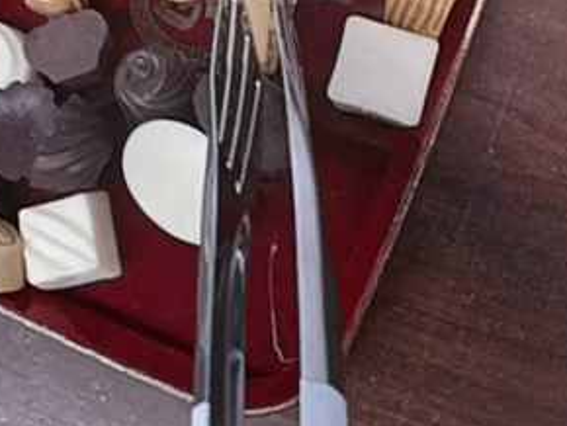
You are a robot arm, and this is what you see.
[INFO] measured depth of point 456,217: 197 mm
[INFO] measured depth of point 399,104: 183 mm
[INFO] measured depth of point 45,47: 194 mm
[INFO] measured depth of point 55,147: 180 mm
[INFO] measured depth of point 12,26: 207 mm
